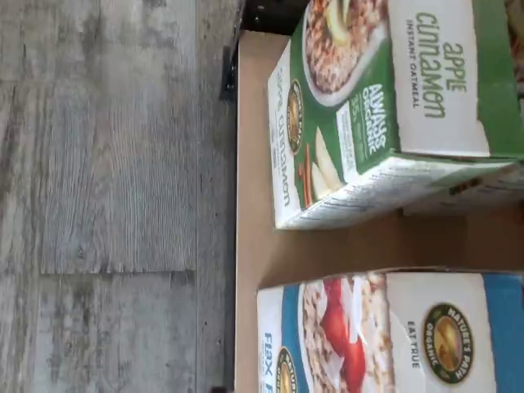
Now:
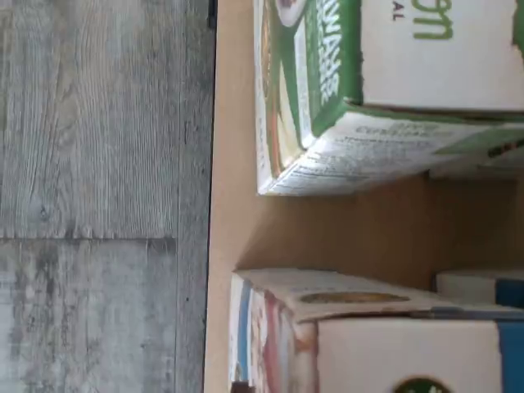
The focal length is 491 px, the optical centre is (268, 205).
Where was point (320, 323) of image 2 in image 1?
[387, 274]
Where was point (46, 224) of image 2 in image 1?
[83, 261]
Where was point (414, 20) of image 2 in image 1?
[424, 107]
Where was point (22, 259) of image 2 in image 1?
[61, 292]
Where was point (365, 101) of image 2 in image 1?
[402, 150]
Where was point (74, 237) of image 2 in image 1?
[108, 271]
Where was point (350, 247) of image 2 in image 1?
[346, 270]
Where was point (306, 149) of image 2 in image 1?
[347, 183]
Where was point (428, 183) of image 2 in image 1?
[402, 220]
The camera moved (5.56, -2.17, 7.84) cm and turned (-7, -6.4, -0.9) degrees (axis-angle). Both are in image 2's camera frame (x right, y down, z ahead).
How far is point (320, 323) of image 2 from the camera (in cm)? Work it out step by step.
In image 1: (387, 274)
Lens distortion: small
Without the rotation = (387, 274) rotated by (7, 6.4, 0.9) degrees = (445, 217)
Disparity in x = 445 - 320 = 125 px
Pixels from centre = 445 - 268 = 177 px
Depth = (focal length * move right - pixels from centre * move ahead) / disparity = (491 * 5.56 - 177 * 7.84) / 125 = (2729.96 - 1387.68) / 125 = 1342.28 / 125 = 10.7 cm
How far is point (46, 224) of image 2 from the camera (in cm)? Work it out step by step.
In image 1: (83, 261)
Lens distortion: small
Without the rotation = (83, 261) rotated by (7, 6.4, 0.9) degrees = (144, 197)
Disparity in x = 144 - 46 = 98 px
Pixels from centre = 144 - 268 = -124 px
Depth = (focal length * move right - pixels from centre * move ahead) / disparity = (491 * 5.56 - (-124) * 7.84) / 98 = (2729.96 - (-972.16)) / 98 = 3702.12 / 98 = 37.8 cm
